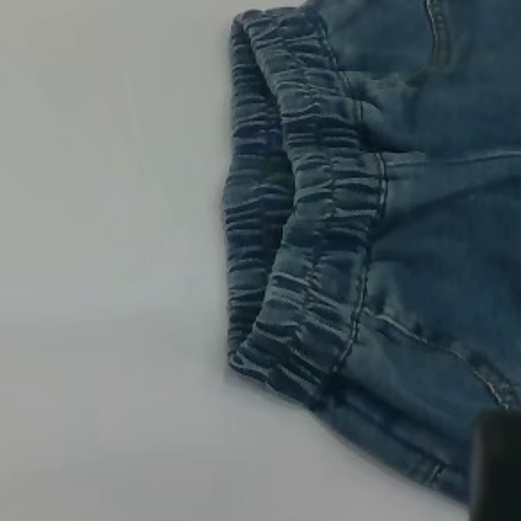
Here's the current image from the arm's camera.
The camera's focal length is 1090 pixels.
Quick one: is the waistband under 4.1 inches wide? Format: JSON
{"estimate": true}
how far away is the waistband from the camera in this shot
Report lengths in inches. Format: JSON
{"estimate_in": 21.4}
